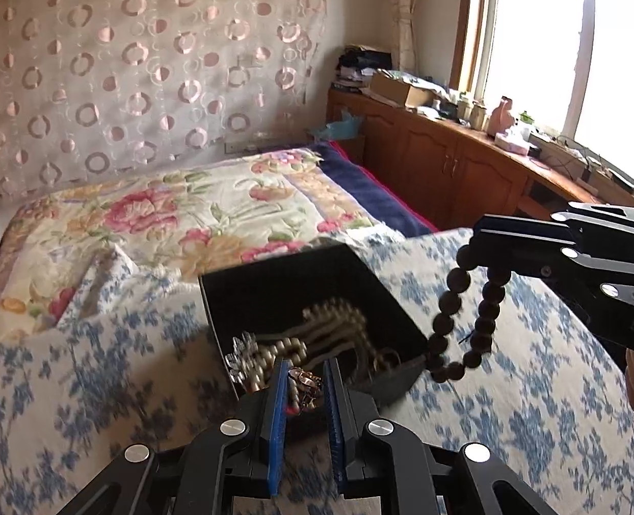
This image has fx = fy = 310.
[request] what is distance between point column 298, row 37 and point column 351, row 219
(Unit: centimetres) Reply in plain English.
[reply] The estimated distance from point column 351, row 219 to point column 298, row 37 is 150.5 cm.
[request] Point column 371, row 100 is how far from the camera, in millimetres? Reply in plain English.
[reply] Measured from the camera, point column 371, row 100 is 1727 mm away.
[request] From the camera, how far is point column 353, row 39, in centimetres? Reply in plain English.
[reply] The estimated depth of point column 353, row 39 from the camera is 185.3 cm.
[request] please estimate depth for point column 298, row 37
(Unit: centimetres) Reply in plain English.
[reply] The distance between the lens and point column 298, row 37 is 167.0 cm.
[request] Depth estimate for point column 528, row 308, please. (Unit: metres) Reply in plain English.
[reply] The camera sees point column 528, row 308 at a depth of 0.311 m.
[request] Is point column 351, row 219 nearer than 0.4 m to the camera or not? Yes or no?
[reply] no
